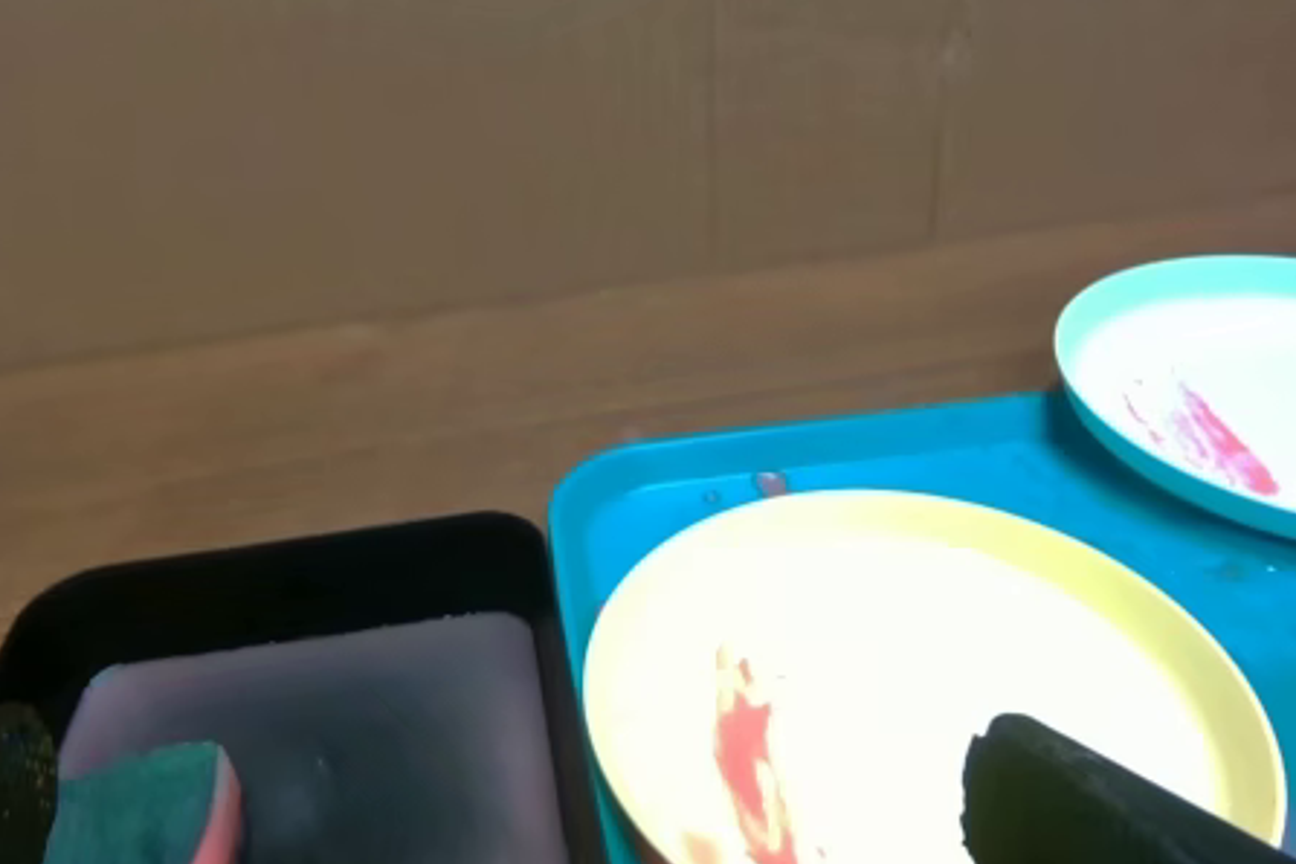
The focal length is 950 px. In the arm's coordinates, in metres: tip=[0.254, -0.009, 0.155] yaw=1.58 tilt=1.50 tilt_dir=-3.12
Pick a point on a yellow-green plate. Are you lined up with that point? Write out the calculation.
Yellow-green plate: pixel (914, 697)
Where the gripper would land, going straight down: below the image
Offset right in the image ≈ 0.112 m
Offset up in the image ≈ 0.150 m
Image right, in the arm's axes = (cos(yaw), sin(yaw)) = (cos(1.58), sin(1.58)) = (-0.009, 1.000)
Image up, in the arm's axes = (-sin(yaw), cos(yaw)) = (-1.000, -0.009)
Move = offset right × image right + offset up × image up = 0.112 × (-0.009, 1.000) + 0.150 × (-1.000, -0.009) = (-0.151, 0.111) m
New position = tip + move = (0.254, -0.009) + (-0.151, 0.111) = (0.103, 0.102) m
Distance to move = √((-0.151)² + 0.111²) = 0.187 m
Lined up (within 0.02 m)? 0.187 ≥ 0.02, so no
